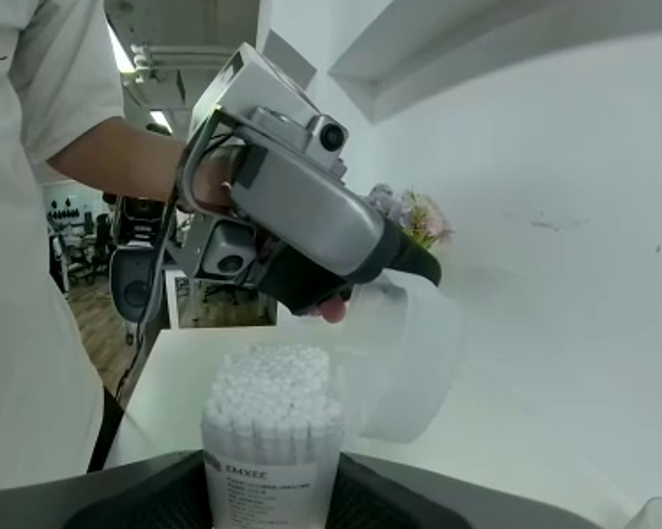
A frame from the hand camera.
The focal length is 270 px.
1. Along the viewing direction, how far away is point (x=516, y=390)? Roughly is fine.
39 cm.
